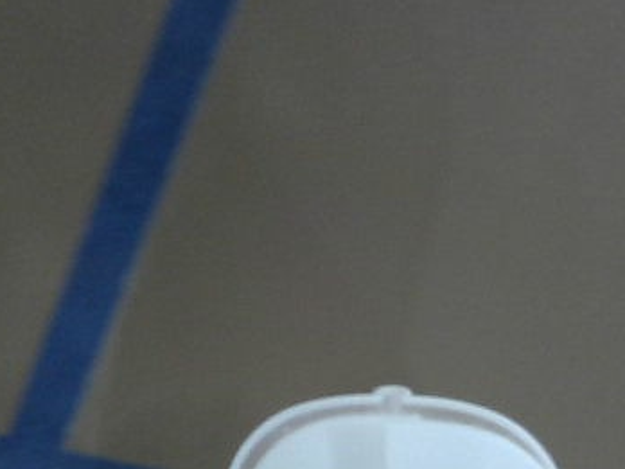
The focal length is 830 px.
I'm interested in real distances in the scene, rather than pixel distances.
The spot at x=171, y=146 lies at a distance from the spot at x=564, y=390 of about 10.0 centimetres.
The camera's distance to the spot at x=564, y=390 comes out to 18.3 centimetres.
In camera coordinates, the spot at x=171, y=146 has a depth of 15.7 centimetres.
